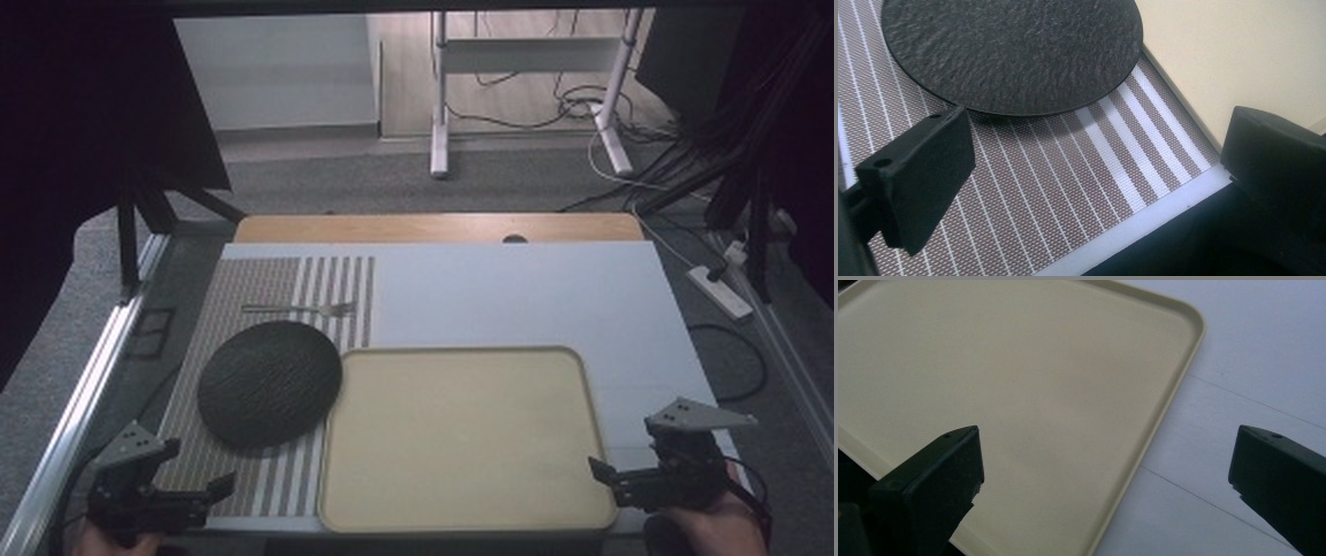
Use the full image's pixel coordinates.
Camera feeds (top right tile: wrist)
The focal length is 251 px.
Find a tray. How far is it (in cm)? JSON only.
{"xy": [1240, 52], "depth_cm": 25.8}
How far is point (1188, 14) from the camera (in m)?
0.27
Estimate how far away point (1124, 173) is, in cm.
18.7
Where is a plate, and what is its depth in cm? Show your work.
Location: (1010, 52)
Endpoints: (893, 58), (1138, 58)
Size in pixels = 1138 − 893 = 245 px
True size ≈ 18.1 cm
Distance from the camera = focal length × true size / size in pixels = 251 × 18.1 / 245 = 18.5 cm
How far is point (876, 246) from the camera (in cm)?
14.1
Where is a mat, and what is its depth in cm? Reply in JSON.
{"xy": [1067, 188], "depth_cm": 17.4}
